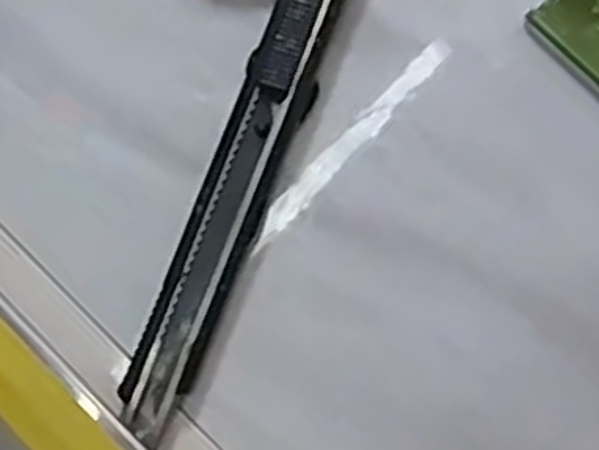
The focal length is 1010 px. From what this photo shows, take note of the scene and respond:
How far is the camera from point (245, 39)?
0.244 m

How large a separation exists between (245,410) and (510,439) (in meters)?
0.059

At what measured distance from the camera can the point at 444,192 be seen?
0.238m

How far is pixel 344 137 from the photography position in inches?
9.48

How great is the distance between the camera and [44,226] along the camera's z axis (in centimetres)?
23.9

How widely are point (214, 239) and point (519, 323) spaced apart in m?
0.071

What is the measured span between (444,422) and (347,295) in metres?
0.035

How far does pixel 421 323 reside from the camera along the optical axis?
23.3 cm

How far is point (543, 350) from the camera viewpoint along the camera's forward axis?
23.1 cm

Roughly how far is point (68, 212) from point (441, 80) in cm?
9.5

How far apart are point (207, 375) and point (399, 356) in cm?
4.4

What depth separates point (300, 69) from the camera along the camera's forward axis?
234mm

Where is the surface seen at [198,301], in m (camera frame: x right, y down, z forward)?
(-0.023, 0.017, 0.228)

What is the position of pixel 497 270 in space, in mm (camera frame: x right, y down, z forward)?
(45, 10, 234)

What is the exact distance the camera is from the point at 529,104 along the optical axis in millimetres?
240

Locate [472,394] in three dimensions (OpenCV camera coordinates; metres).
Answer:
(0.038, 0.038, 0.230)

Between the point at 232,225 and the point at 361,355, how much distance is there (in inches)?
1.63

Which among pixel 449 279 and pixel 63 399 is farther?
pixel 449 279

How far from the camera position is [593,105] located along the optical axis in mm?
241
